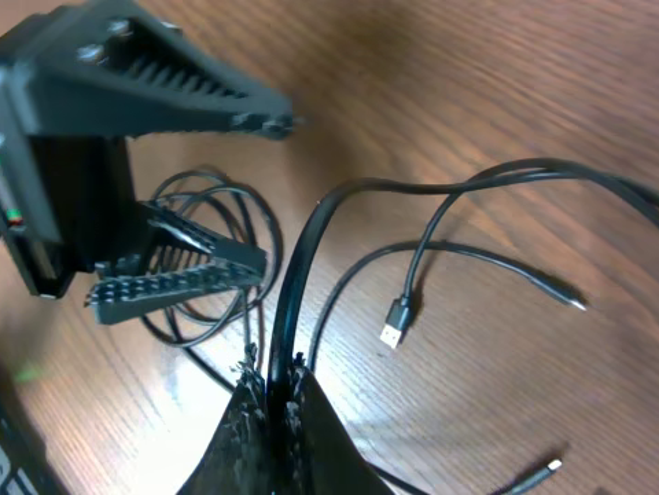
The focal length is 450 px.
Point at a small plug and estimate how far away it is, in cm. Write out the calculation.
Position in the image: (402, 314)
Opposite edges: (384, 341), (410, 300)
Span in the image = √((410 − 384)² + (341 − 300)²) = 49 px
Actual span ≈ 3.3 cm
Depth = focal length × actual span ÷ span in the image = 450 × 3.3 ÷ 49 = 30.3 cm
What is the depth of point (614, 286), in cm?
25.3
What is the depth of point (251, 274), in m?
0.203
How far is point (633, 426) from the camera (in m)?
0.243
